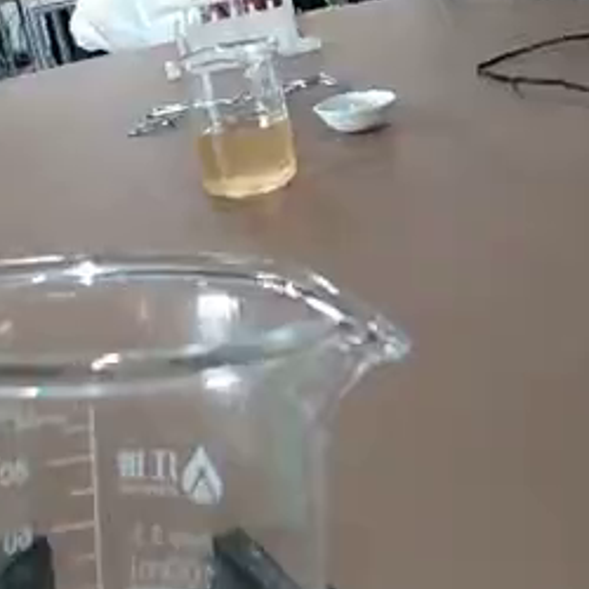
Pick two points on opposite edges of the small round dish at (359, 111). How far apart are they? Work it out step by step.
True size: about 5.9 cm
Edge pixels: (320, 118), (392, 106)
Size in the image = sqrt((392 - 320)^2 + (118 - 106)^2) = 73 px
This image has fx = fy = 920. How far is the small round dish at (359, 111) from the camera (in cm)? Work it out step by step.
Distance = focal length * true size / size in the image = 920 * 5.9 / 73 = 74.4 cm
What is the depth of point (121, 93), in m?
1.269
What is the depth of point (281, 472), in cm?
12.1
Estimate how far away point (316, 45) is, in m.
1.280
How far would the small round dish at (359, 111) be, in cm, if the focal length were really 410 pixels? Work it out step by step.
Distance = focal length * true size / size in the image = 410 * 5.9 / 73 = 33.1 cm
